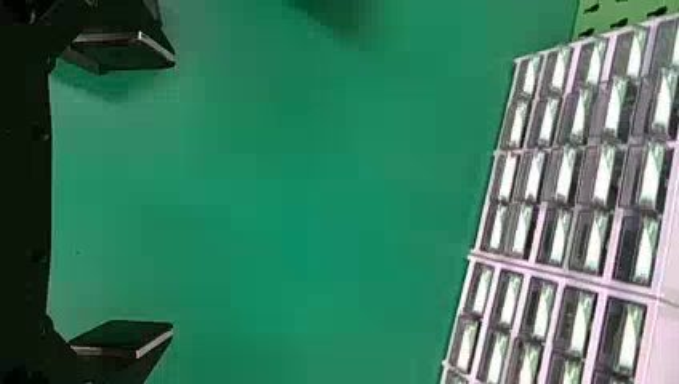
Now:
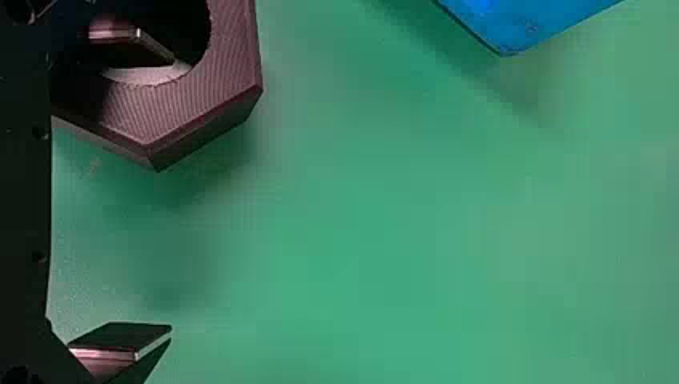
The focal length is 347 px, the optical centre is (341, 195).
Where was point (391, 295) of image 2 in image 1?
[244, 155]
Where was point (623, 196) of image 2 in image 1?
[423, 99]
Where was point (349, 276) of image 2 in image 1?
[213, 141]
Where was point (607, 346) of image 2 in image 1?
[407, 198]
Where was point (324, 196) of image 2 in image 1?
[190, 89]
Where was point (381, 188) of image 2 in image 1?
[232, 85]
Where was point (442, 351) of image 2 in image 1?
[283, 193]
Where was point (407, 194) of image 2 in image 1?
[252, 90]
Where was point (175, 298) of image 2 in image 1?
[92, 149]
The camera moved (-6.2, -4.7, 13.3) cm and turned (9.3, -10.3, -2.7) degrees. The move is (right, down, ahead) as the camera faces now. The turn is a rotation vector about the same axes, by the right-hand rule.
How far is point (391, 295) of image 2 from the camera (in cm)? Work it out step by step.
Same point in image 1: (244, 155)
Lens distortion: small
Corrected for the turn = (244, 155) rotated by (-9.3, 10.3, 2.7) degrees = (310, 209)
Shift in y = 209 - 295 = -86 px
Pixels from centre = 209 - 195 = 14 px
Depth = (focal length * move down - pixels from centre * move ahead) / shift = (347 * (-4.7) - 14 * 13.3) / (-86) = (-1630.9 - 186.2) / (-86) = -1817.1 / (-86) = 21.1 cm
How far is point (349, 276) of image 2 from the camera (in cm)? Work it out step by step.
Same point in image 1: (213, 141)
Lens distortion: small
Corrected for the turn = (213, 141) rotated by (-9.3, 10.3, 2.7) degrees = (283, 195)
Shift in y = 195 - 276 = -81 px
Pixels from centre = 195 - 195 = 0 px
Depth = (focal length * move down - pixels from centre * move ahead) / shift = (347 * (-4.7) - 0 * 13.3) / (-81) = (-1630.9 - 0) / (-81) = -1630.9 / (-81) = 20.1 cm
